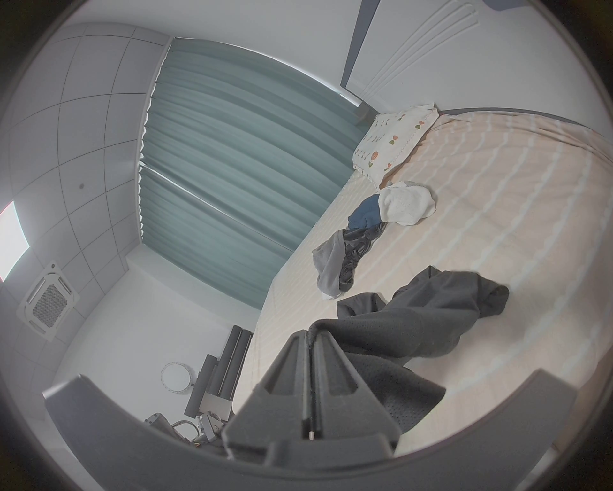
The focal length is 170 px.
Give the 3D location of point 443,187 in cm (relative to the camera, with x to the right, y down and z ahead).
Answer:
(37.0, -15.7, 34.8)

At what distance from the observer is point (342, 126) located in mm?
1278

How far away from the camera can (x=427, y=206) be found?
1.177 ft

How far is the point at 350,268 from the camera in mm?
570

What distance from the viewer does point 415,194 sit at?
0.377 metres

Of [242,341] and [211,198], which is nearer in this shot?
[211,198]

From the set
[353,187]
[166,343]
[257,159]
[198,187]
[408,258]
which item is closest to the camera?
[408,258]

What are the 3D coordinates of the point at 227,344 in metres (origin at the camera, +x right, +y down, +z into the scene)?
(-1.280, 1.611, 2.301)

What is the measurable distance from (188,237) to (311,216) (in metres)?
1.868

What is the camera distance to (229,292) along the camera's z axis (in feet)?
9.215

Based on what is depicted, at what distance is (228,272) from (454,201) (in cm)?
276.4

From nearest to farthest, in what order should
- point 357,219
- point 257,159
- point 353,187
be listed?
1. point 357,219
2. point 353,187
3. point 257,159

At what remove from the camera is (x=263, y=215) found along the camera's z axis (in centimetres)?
186.3

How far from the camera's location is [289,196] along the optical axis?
1.704m

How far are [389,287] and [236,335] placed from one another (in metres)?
2.906

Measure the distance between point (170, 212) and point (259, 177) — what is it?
1539 millimetres

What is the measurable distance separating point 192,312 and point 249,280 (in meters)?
1.324

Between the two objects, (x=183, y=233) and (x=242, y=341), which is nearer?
(x=183, y=233)

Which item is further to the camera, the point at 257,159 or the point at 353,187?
the point at 257,159

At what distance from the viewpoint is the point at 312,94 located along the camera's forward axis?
44.84 inches

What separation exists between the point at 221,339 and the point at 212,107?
334.6 cm

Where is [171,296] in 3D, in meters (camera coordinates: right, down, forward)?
(-2.370, 0.894, 2.360)

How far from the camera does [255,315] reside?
2.909 metres
